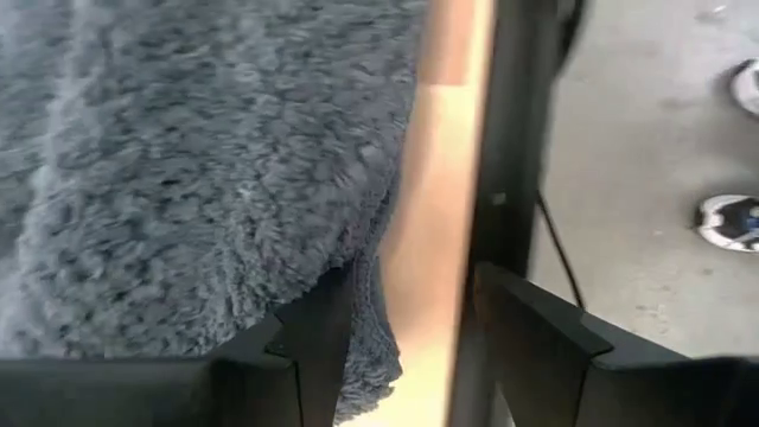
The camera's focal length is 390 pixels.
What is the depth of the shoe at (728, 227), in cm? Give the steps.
Real span ≈ 11.3 cm
Endpoints: (728, 195), (728, 249)
Span in pixels = 249 - 195 = 54 px
Distance = focal length · real span / span in pixels = 390 · 11.3 / 54 = 81.6 cm
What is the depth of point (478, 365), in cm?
12.2
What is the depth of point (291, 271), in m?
0.10
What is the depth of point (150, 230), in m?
0.10
